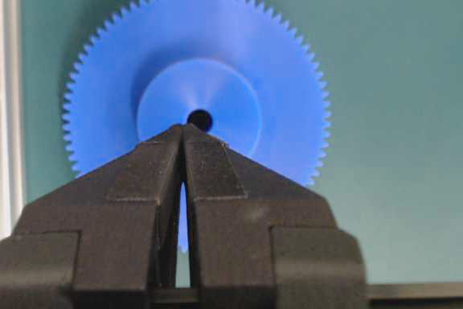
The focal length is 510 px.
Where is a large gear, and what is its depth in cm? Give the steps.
Position in the image: (269, 67)
Edge pixels: (70, 78), (324, 89)
Size in pixels = √((324 − 70)² + (89 − 78)²) = 254 px
Real size ≈ 12.4 cm
Distance from the camera = focal length × real size ÷ size in pixels = 510 × 12.4 ÷ 254 = 24.9 cm
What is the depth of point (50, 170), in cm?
25.7
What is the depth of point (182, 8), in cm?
24.7
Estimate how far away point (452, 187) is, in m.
0.270
